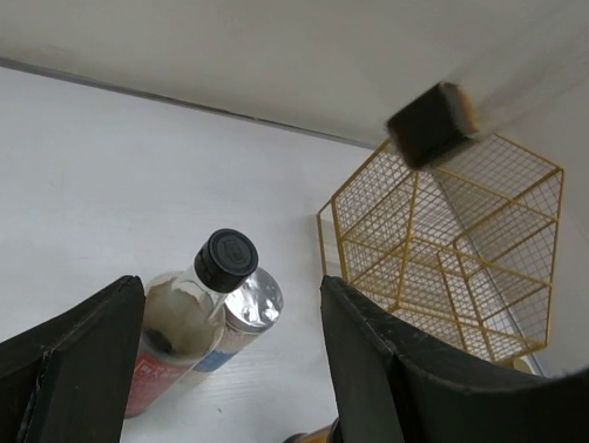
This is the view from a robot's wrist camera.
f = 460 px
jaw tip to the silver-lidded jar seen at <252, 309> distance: 214mm
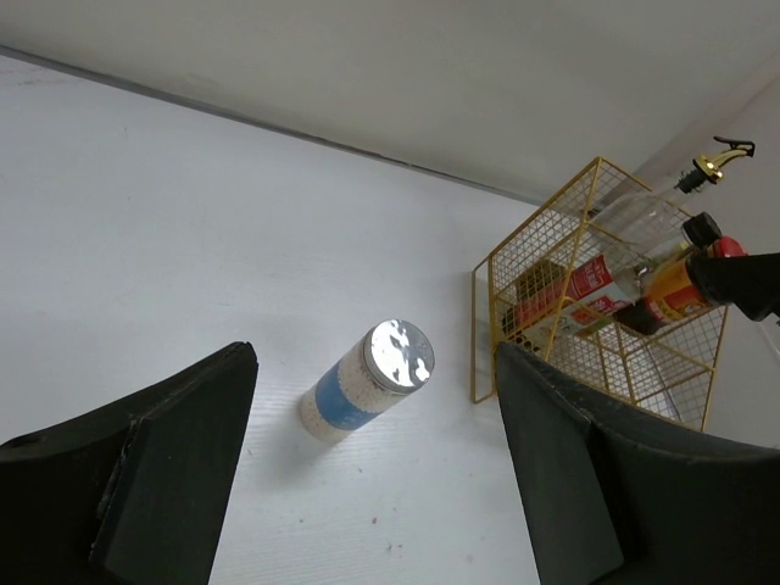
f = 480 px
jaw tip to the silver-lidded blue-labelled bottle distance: 202mm
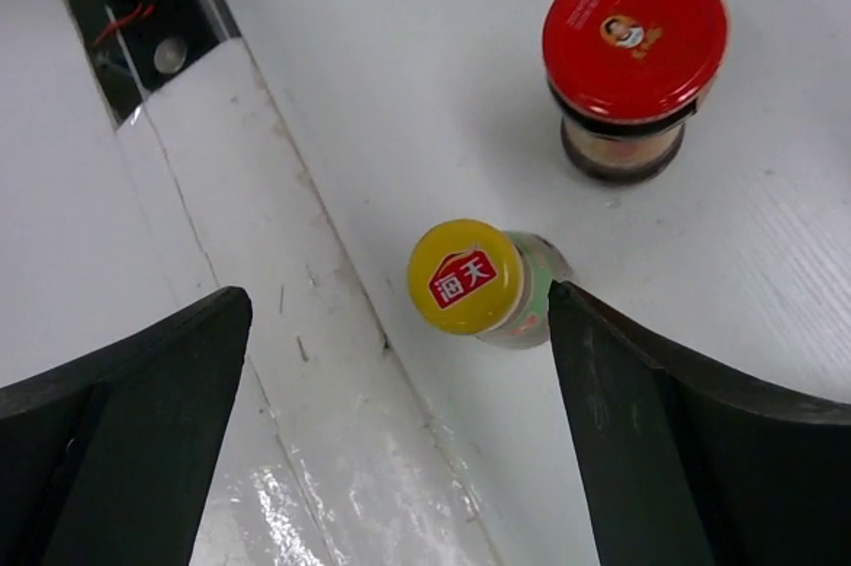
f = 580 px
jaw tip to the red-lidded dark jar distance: 138mm
